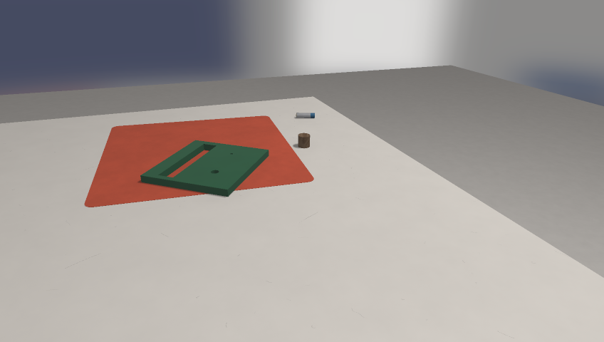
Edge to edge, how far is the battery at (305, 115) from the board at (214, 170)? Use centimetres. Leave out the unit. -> 27.1
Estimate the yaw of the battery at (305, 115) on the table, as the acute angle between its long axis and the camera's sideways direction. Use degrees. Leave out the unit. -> 1
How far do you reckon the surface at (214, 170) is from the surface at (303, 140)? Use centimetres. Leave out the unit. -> 22.9
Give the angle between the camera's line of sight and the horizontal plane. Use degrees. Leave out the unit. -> 25
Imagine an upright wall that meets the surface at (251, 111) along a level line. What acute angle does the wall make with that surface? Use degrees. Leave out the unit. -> 90
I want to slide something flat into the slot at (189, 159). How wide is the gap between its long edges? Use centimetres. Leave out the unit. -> 3.1
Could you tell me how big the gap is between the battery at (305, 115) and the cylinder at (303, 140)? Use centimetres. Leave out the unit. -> 19.2
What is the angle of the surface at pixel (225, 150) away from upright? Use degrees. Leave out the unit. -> 90
